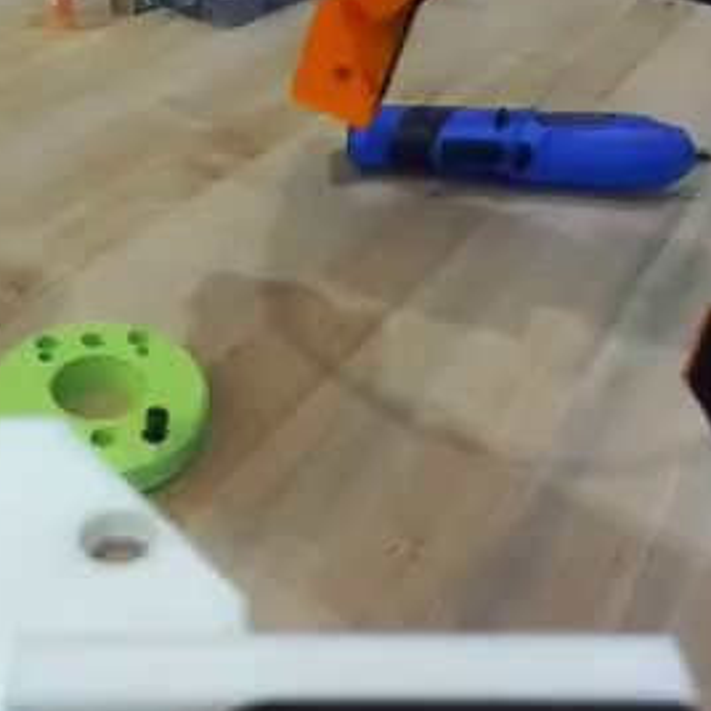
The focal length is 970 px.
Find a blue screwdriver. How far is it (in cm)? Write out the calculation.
Location: (529, 147)
Opposite edges: (532, 185), (536, 111)
Size in the image = √((536 - 532)² + (185 - 111)²) = 74 px
Physical size ≈ 4.2 cm
Distance from the camera = focal length × physical size / size in the image = 970 × 4.2 / 74 = 55.1 cm
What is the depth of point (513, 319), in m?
0.474
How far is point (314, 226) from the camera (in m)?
0.525
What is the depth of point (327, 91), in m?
0.416
